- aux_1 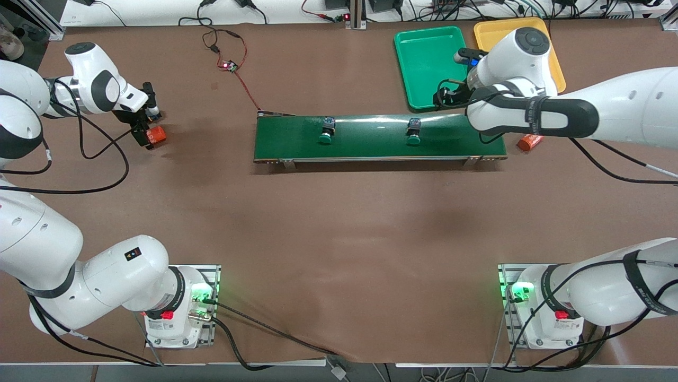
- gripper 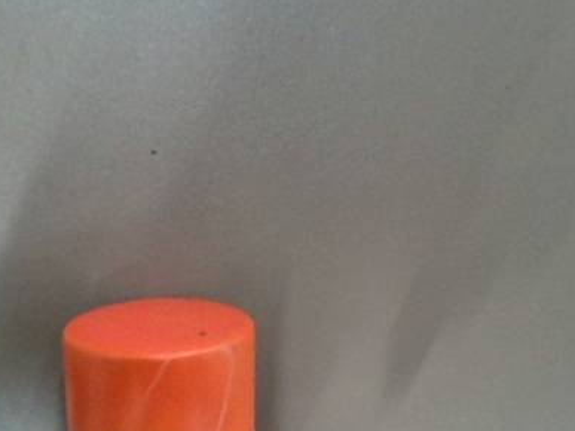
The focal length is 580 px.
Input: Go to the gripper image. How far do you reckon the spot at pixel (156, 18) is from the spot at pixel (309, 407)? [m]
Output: approx. 0.117 meters
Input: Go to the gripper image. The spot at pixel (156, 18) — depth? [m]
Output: approx. 0.148 meters
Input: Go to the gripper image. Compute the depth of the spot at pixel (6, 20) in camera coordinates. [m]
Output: approx. 0.138 meters
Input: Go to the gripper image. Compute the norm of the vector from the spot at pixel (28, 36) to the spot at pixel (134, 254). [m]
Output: approx. 0.060 meters
